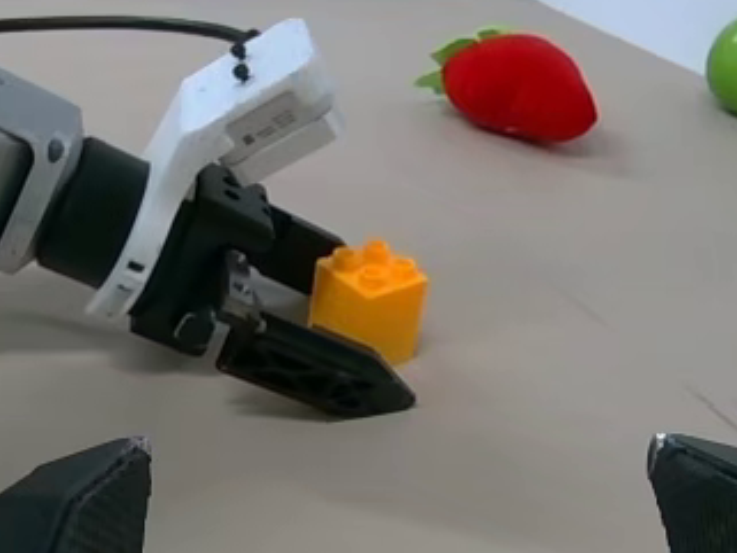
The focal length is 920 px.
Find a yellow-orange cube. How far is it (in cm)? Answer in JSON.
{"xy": [368, 290], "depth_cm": 33.7}
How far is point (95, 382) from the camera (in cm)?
33.3
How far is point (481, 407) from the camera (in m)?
0.354
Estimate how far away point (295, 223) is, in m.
0.357
